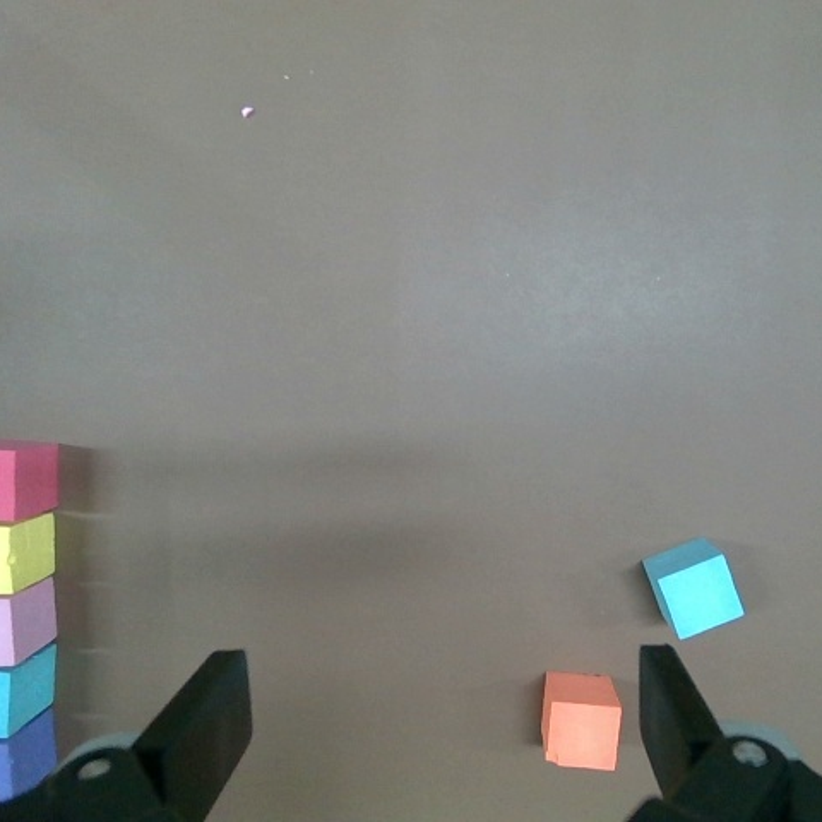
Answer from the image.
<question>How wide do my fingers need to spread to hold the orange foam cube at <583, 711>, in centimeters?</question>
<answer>6.6</answer>
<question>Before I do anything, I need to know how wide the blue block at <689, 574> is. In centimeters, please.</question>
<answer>6.7</answer>
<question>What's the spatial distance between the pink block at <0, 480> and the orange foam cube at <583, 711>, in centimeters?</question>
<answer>53.3</answer>
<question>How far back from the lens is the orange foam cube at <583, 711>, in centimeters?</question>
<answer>58.1</answer>
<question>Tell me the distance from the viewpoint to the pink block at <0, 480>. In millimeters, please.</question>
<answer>548</answer>
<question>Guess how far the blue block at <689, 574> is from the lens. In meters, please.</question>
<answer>0.573</answer>
